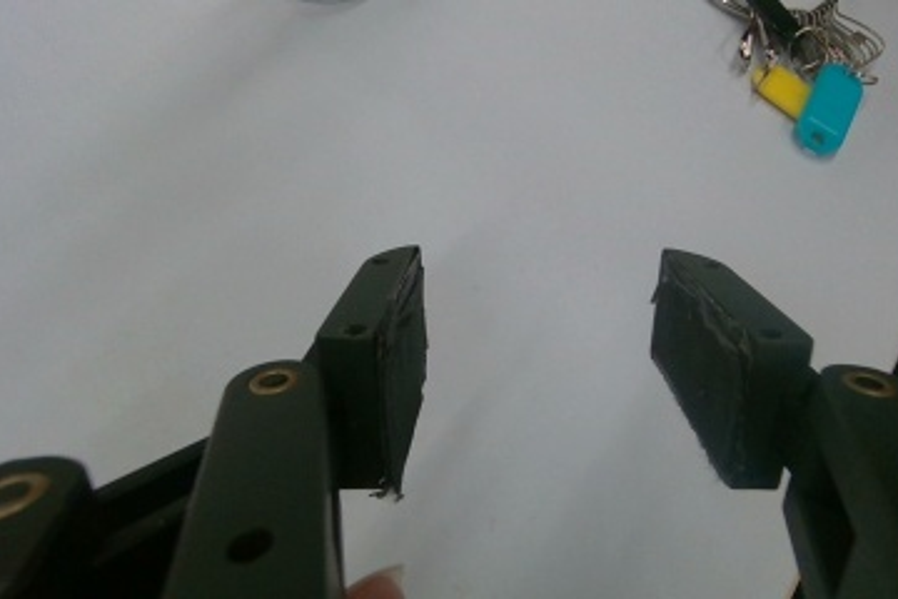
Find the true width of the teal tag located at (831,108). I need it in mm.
about 20 millimetres

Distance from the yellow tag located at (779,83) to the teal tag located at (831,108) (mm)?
about 24 millimetres

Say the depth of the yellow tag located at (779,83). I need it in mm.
about 237 millimetres

